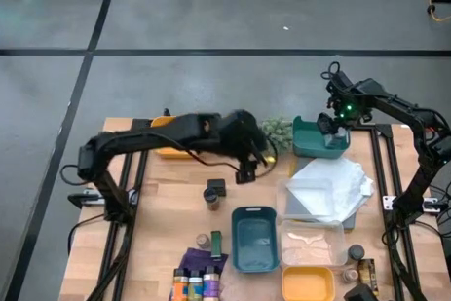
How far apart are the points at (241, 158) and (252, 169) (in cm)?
4.5
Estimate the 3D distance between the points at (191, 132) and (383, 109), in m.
0.500
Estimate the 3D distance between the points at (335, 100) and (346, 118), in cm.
8.0
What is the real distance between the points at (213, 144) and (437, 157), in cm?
51.0
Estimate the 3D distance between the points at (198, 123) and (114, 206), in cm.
42.5
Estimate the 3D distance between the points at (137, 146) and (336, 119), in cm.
63.9
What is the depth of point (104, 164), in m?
0.673
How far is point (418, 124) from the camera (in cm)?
71.9
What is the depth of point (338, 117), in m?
0.992
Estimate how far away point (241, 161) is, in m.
0.787
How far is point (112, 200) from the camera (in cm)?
87.5
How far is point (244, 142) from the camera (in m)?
0.743
